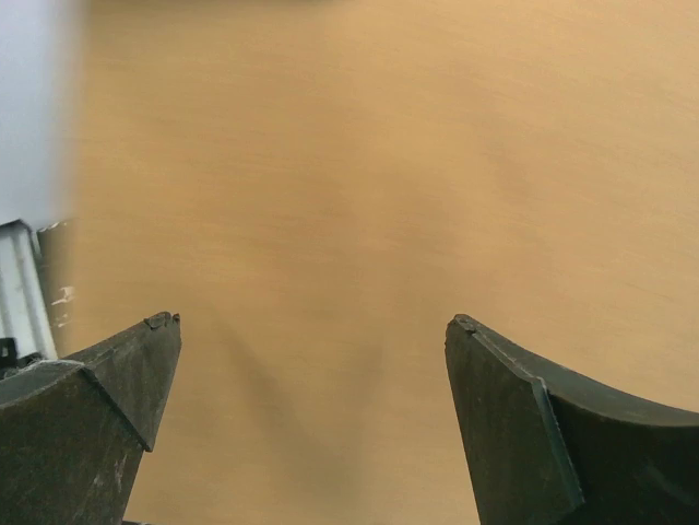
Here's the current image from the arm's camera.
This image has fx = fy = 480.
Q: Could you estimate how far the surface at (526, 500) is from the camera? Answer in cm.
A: 8.9
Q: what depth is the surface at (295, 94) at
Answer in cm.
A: 15.8
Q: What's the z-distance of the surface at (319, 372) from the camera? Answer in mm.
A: 183
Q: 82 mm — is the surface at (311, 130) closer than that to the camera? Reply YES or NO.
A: NO.
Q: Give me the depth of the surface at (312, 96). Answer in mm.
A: 159
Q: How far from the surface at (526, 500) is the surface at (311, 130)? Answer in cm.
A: 12.5
